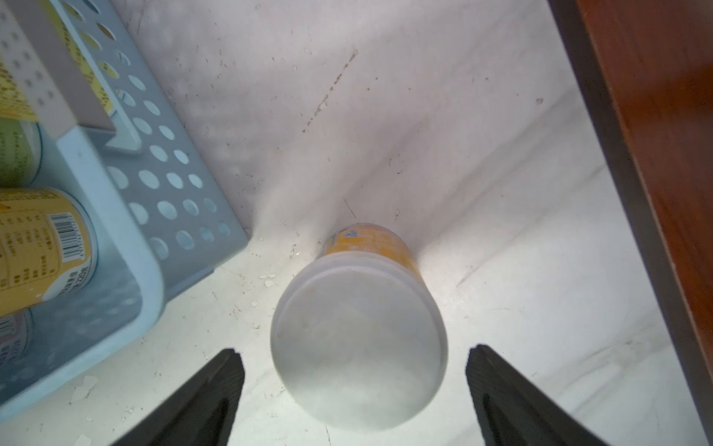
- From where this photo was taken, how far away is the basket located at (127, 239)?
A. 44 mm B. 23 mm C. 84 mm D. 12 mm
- C.
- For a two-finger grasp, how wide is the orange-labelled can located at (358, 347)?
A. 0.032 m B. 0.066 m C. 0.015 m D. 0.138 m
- B.
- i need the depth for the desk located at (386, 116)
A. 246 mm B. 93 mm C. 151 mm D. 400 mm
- C.
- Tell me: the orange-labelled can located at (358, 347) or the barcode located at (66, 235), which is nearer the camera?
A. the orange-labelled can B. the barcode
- A.
